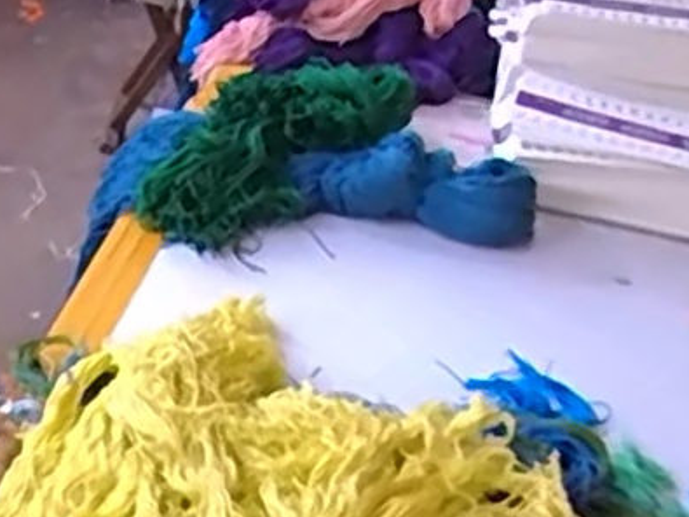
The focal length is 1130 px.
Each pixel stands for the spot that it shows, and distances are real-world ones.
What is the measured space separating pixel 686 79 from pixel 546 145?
7.80 inches

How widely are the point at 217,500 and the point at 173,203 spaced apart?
38.0cm

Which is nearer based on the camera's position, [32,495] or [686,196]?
[32,495]

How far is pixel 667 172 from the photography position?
42.95 inches

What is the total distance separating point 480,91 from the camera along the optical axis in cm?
134.9

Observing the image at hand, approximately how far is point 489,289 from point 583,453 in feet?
0.806

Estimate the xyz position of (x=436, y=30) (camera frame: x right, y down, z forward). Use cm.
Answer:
(10.2, -25.4, 126.9)

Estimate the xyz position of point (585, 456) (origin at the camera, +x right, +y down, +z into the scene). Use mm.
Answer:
(152, 126, 786)

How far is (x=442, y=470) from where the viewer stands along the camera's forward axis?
2.232 feet

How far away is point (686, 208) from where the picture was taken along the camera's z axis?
1112 millimetres

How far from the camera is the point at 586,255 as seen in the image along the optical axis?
1.095 m

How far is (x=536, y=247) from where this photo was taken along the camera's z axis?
3.557 feet

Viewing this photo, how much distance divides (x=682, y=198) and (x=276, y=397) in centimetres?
54.6

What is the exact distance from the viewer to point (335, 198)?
1.024 m

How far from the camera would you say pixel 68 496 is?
59.8cm

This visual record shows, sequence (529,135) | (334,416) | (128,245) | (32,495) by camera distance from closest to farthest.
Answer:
(32,495)
(334,416)
(128,245)
(529,135)

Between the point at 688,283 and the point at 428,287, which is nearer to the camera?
the point at 428,287

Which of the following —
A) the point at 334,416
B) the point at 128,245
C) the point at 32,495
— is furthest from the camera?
the point at 128,245

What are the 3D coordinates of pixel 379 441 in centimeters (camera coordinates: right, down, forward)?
(1.8, 10.2, 66.7)

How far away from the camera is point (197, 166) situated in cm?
96.4

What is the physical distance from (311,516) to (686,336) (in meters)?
0.486

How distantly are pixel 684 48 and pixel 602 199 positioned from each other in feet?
0.606
